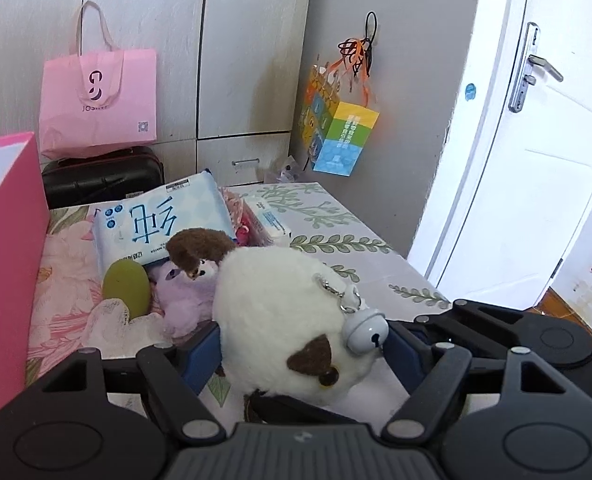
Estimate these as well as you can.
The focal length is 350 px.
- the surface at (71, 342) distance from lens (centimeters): 21.8
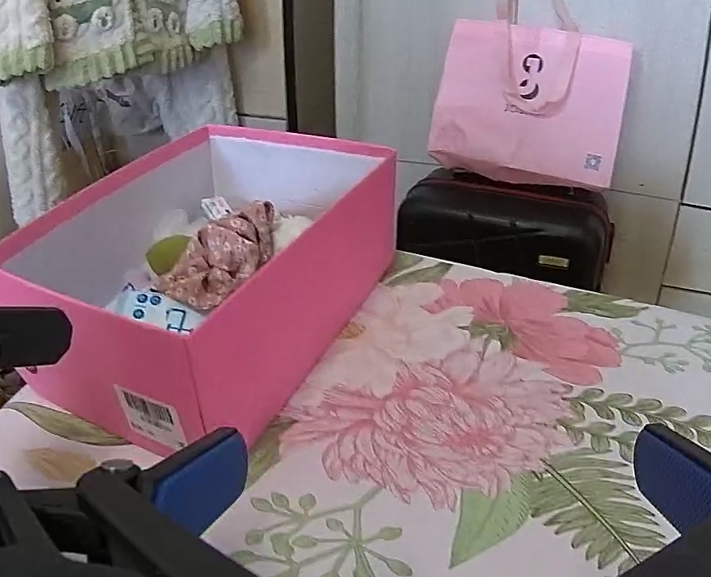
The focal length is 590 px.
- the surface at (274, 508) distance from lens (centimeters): 32.6
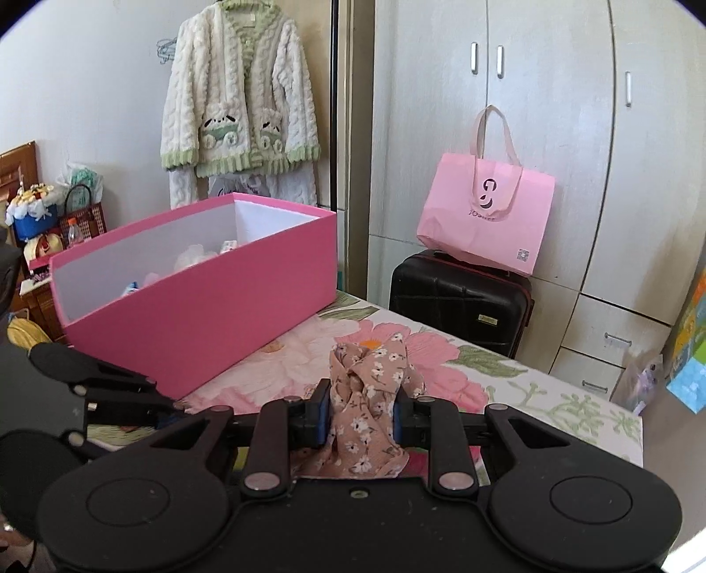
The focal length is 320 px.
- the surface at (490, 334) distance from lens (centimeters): 74.0
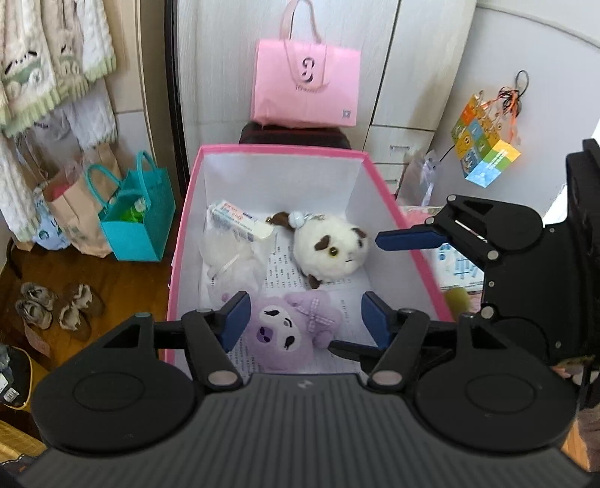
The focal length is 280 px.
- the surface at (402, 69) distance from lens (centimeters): 86.2
